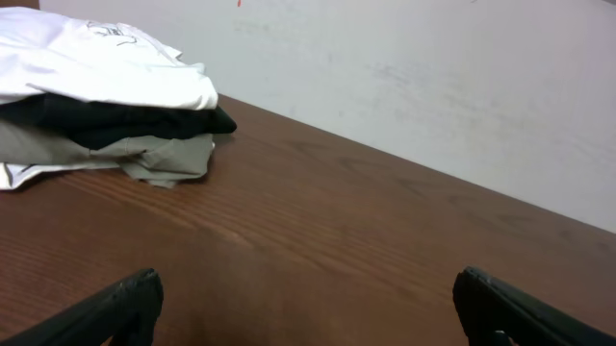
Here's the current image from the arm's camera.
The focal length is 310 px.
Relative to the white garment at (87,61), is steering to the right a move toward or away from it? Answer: away from
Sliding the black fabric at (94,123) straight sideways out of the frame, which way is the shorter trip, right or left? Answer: left
